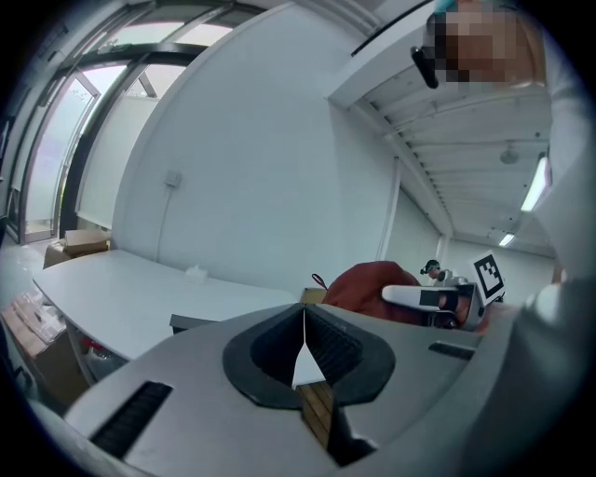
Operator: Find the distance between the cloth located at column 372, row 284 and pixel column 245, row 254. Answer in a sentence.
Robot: A string stretched from the cloth located at column 372, row 284 to pixel column 245, row 254 would measure 804 mm.
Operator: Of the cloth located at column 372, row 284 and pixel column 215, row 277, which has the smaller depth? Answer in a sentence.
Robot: Of the two, the cloth located at column 372, row 284 and pixel column 215, row 277, the one nearest the camera is the cloth located at column 372, row 284.
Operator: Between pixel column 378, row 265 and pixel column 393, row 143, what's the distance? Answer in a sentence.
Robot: In the real scene, pixel column 378, row 265 and pixel column 393, row 143 are separated by 1849 mm, point to point.
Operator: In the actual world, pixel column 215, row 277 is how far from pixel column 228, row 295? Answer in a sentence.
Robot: distance from pixel column 215, row 277 to pixel column 228, row 295 is roughly 253 mm
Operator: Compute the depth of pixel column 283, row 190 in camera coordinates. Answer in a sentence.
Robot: The depth at pixel column 283, row 190 is 908 mm.
